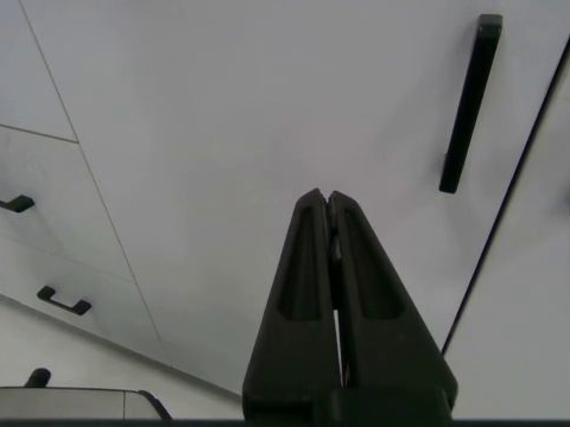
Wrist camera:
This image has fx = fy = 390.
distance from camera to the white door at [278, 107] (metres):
0.284
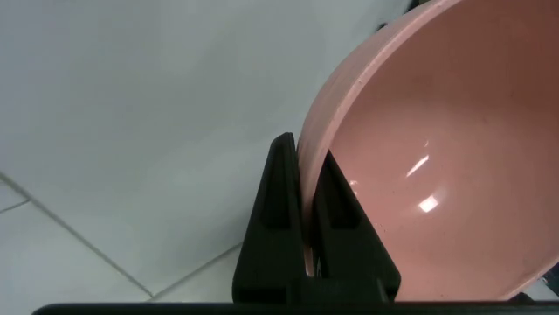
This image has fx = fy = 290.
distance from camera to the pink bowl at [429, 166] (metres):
0.175
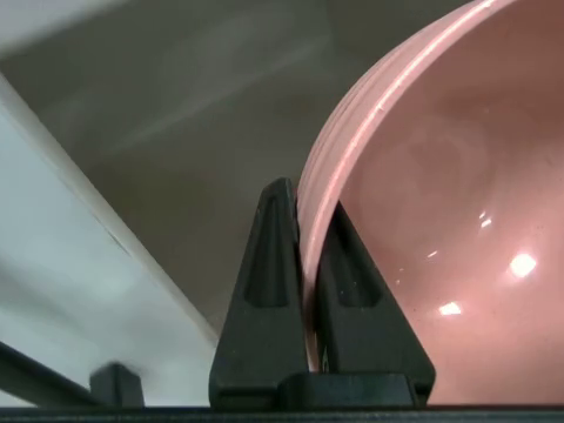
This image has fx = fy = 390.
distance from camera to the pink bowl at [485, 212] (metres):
0.166
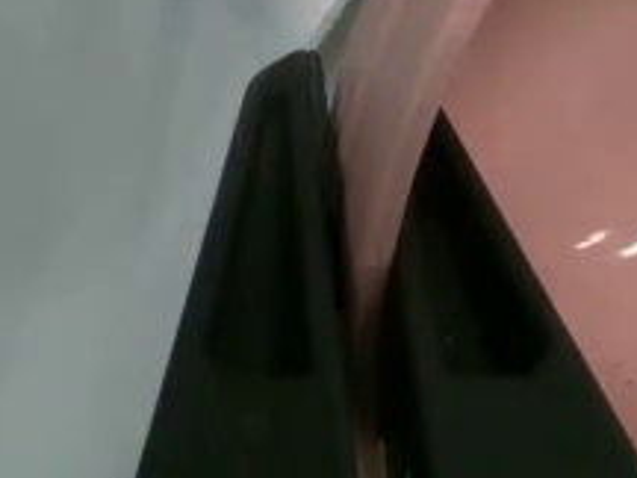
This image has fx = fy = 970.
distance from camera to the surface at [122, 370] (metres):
0.317
